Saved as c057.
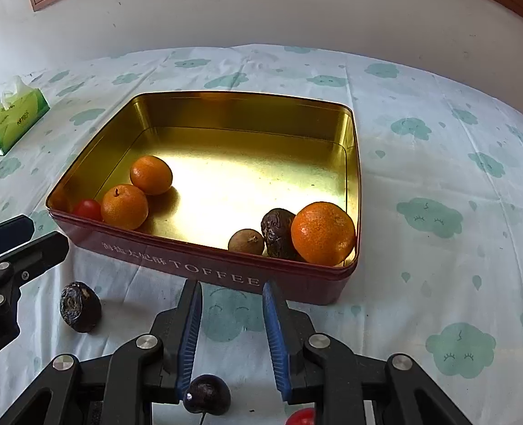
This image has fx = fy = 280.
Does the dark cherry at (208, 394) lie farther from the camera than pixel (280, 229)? nope
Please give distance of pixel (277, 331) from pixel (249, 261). about 7.0cm
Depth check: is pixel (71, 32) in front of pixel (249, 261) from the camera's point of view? nope
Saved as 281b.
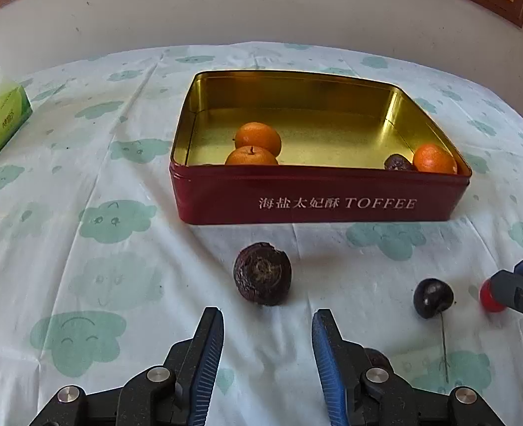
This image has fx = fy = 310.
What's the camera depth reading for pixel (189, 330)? about 16.3cm
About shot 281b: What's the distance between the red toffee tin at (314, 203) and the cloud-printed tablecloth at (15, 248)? about 24.4cm
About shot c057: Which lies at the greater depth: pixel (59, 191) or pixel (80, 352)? pixel (59, 191)
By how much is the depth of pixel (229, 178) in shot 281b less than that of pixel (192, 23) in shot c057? 37.2cm
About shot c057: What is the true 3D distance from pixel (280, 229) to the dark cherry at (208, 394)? about 11.2cm
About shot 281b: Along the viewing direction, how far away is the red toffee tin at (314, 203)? about 21.2cm
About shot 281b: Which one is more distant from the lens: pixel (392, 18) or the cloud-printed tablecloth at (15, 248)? pixel (392, 18)
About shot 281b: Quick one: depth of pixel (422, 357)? about 15.3cm
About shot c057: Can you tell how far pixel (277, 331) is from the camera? about 8.6cm
